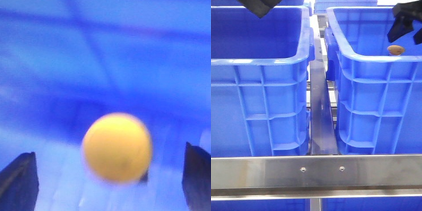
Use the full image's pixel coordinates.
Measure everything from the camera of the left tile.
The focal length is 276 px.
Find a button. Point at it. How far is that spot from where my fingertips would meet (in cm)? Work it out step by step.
Where the fingertips would meet: at (110, 170), depth: about 11.7 cm
Button: at (117, 147), depth: about 13.7 cm
Forward = object depth - fingertip depth = 13.7 - 11.7 = 2.0 cm
Right of the fingertips: about 0.4 cm
Down from the fingertips: about -0.6 cm
Straight-line distance = sqrt(forward^2 + right^2 + down^2) = sqrt(2.0^2 + 0.4^2 + (-0.6)^2) = 2.1 cm
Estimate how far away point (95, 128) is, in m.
0.143
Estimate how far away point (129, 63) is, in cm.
14.5
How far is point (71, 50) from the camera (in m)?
0.147
